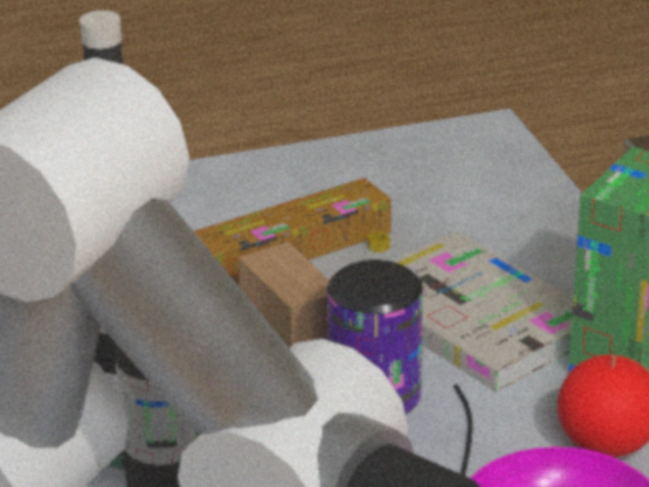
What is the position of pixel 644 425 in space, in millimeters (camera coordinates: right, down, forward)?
(239, 136, 1461)

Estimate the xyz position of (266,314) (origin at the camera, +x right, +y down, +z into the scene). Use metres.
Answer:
(-0.047, 0.058, 1.606)

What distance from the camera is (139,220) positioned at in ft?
3.838

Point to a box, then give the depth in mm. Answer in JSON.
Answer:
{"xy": [636, 260], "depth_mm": 1498}

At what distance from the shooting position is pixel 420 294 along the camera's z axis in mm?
1499

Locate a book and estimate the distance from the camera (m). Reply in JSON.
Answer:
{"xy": [487, 311], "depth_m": 1.632}

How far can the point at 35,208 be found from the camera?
3.680 ft

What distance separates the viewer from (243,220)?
5.667 feet

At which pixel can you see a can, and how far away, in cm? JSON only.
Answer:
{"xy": [380, 321], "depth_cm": 148.3}

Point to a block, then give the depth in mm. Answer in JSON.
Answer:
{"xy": [286, 293], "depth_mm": 1578}

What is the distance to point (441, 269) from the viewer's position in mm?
1687

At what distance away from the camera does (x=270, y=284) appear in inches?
62.54

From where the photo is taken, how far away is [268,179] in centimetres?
186.5

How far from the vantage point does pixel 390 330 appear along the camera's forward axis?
148.9 centimetres
